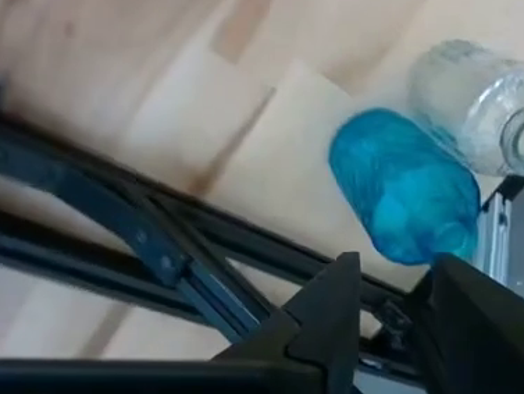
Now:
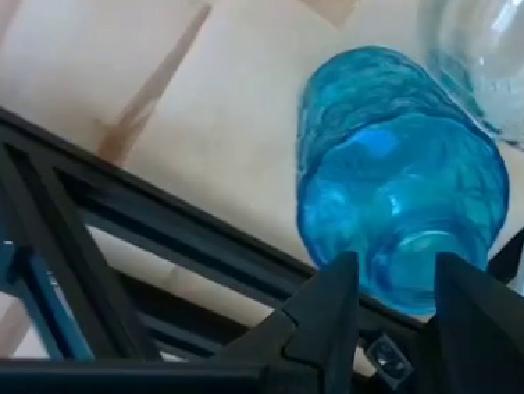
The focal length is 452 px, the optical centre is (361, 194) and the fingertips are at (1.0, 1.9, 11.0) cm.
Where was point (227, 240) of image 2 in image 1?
[276, 243]
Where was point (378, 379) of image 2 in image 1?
[383, 334]
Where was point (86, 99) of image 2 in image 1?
[187, 156]
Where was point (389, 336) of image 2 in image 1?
[392, 301]
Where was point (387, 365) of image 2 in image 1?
[390, 321]
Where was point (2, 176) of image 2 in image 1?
[156, 216]
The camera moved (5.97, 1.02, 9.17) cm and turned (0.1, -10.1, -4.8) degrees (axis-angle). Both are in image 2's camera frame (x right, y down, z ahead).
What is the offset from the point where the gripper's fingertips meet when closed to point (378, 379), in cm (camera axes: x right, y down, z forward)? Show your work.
In image 1: (383, 334)
Lens distortion: small
With the camera's turn undone = (383, 334) rotated by (-0.1, 10.1, 4.8) degrees = (452, 343)
Parallax in x = 452 − 378 = 74 px
Pixels from centre = 452 − 361 = 91 px
Depth = (focal length × move right − pixels from centre × move ahead) ÷ parallax = (452 × 5.97 − 91 × 9.17) ÷ 74 = (2698.44 − 834.47) ÷ 74 = 1863.97 ÷ 74 = 25.2 cm
Right of the camera = (x − centre x) × depth ÷ focal length = (378 − 361) × 25.2 ÷ 452 = 0.9 cm
Down from the camera = (y − centre y) × depth ÷ focal length = (379 − 194) × 25.2 ÷ 452 = 10.3 cm
Offset = (right, down, depth) − fingertips = (0.9, 10.3, 25.2) − (1.0, 1.9, 11.0) = (-0.1, 8.4, 14.2) cm
Between the fingers? no
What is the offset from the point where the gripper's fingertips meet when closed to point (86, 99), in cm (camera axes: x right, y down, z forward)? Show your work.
In image 1: (187, 156)
Lens distortion: small
With the camera's turn undone = (187, 156) rotated by (-0.1, 10.1, 4.8) degrees = (277, 148)
Parallax in x = 277 − 86 = 191 px
Pixels from centre = 277 − 361 = -84 px
Depth = (focal length × move right − pixels from centre × move ahead) ÷ parallax = (452 × 5.97 − (-84) × 9.17) ÷ 191 = (2698.44 − (-770.28)) ÷ 191 = 3468.72 ÷ 191 = 18.2 cm
Right of the camera = (x − centre x) × depth ÷ focal length = (86 − 361) × 18.2 ÷ 452 = -11.1 cm
Down from the camera = (y − centre y) × depth ÷ focal length = (99 − 194) × 18.2 ÷ 452 = -3.8 cm
Offset = (right, down, depth) − fingertips = (-11.1, -3.8, 18.2) − (1.0, 1.9, 11.0) = (-12.1, -5.7, 7.2) cm
Between the fingers? no
